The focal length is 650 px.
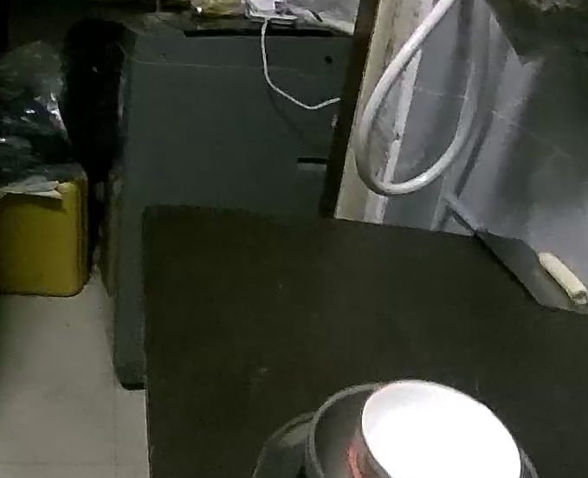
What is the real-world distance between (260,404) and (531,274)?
1.457 feet

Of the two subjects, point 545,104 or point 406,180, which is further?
point 406,180

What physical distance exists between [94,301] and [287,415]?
157.8 centimetres

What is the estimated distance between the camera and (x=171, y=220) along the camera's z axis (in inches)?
27.98

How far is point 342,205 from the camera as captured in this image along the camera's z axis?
111.7cm

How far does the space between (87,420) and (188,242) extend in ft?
3.102

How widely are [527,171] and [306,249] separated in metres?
0.349

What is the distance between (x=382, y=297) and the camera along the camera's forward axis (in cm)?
63.2

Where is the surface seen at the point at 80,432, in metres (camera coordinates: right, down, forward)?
(-0.493, 0.429, 1.388)

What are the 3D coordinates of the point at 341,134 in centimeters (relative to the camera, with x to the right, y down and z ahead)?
(8.3, -18.5, 113.6)

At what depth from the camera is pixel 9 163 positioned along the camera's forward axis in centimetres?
167.2

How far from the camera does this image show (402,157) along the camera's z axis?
41.60 inches

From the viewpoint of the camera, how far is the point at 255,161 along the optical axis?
139.8cm

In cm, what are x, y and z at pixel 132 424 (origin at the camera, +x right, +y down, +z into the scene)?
(-37.9, 42.5, 144.6)

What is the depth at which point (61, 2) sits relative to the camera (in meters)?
1.841

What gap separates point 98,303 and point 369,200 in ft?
3.615

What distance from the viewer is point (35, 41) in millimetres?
1833

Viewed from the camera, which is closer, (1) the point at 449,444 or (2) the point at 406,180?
(1) the point at 449,444

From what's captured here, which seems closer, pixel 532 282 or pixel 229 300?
pixel 229 300

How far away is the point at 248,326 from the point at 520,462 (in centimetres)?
27.2

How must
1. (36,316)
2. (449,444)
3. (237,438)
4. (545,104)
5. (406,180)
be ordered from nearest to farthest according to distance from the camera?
(449,444) < (237,438) < (545,104) < (406,180) < (36,316)

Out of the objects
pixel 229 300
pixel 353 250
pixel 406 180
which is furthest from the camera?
pixel 406 180

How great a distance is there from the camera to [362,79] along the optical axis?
41.12 inches
